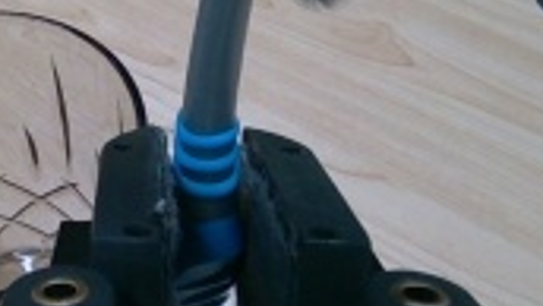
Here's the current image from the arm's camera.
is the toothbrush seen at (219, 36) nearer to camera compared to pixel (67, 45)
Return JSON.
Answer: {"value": true}
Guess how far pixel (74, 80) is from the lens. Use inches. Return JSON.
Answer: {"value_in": 6.2}
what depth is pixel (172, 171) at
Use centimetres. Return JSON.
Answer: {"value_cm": 9.6}
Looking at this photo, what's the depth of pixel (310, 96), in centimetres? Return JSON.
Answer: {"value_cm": 28.6}
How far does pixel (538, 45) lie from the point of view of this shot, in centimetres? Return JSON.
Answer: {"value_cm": 32.2}
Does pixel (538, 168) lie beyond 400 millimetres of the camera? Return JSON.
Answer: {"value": false}
